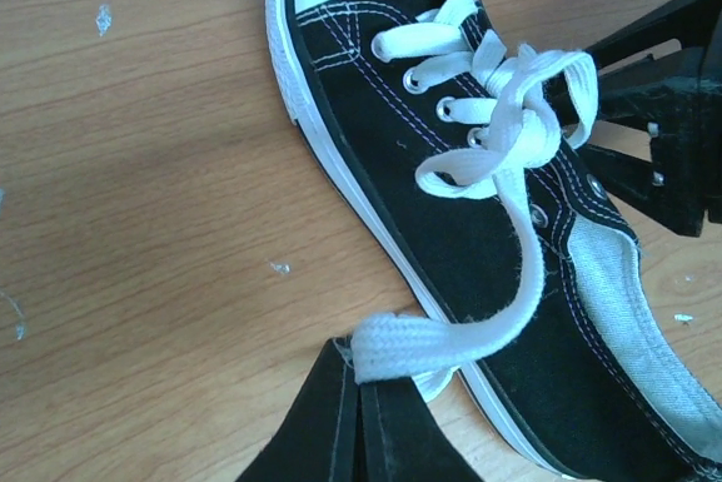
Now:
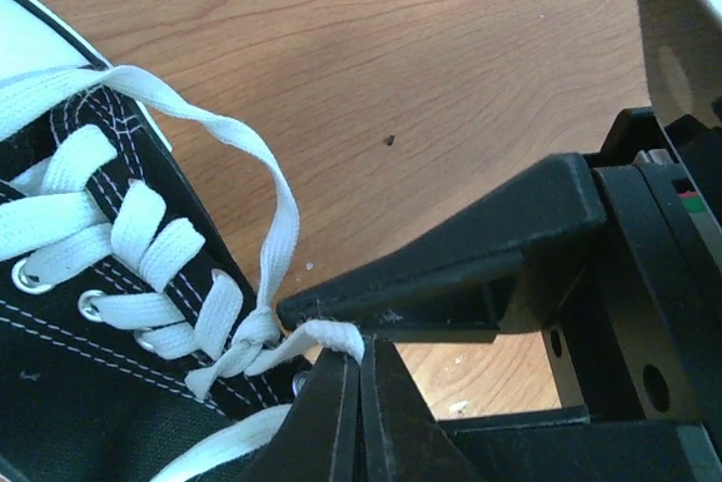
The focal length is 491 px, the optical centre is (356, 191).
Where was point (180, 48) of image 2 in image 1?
out of view
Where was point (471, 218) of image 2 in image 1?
moved
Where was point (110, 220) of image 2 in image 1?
[473, 49]
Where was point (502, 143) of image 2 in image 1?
out of view
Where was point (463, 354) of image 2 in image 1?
[694, 275]
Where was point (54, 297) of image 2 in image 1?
[423, 98]
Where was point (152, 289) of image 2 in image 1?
[494, 97]
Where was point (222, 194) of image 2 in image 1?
hidden
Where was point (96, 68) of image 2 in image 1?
out of view
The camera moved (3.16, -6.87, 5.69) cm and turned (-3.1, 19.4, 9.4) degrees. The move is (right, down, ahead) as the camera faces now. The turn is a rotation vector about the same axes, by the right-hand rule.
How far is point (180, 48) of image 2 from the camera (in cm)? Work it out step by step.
Match in image 1: out of view, so can't triangulate
Depth by eye ≈ 18.9 cm
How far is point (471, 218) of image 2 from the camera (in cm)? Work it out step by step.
Match in image 1: it moved, so can't triangulate
Depth by eye ≈ 10.6 cm
